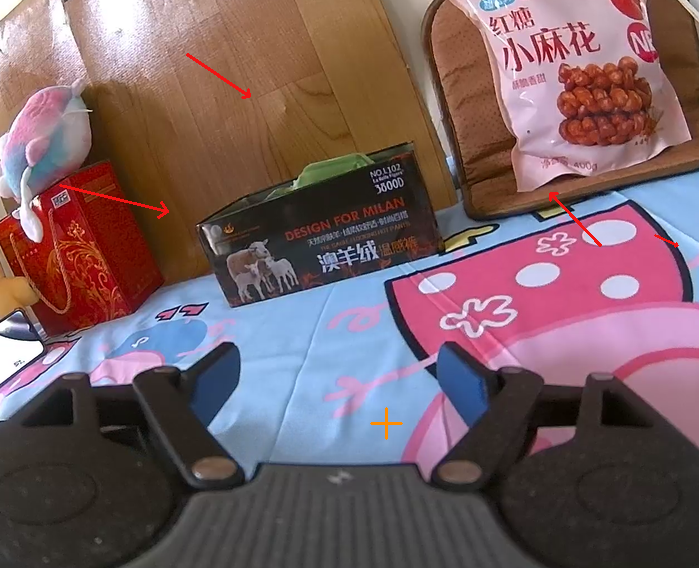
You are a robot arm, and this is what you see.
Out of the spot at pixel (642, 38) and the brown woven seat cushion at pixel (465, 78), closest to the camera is the spot at pixel (642, 38).
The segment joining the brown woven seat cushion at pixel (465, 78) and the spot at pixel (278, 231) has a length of 26 centimeters.
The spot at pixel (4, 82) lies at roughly 45 centimeters from the camera.
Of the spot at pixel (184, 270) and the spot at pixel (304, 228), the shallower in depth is the spot at pixel (304, 228).
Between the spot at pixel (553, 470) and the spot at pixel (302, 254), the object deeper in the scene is the spot at pixel (302, 254).
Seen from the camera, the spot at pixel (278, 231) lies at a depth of 33 centimeters.
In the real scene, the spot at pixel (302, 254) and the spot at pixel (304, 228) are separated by 2 centimeters, point to point.
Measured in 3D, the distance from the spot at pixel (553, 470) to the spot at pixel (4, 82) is 82 centimeters.
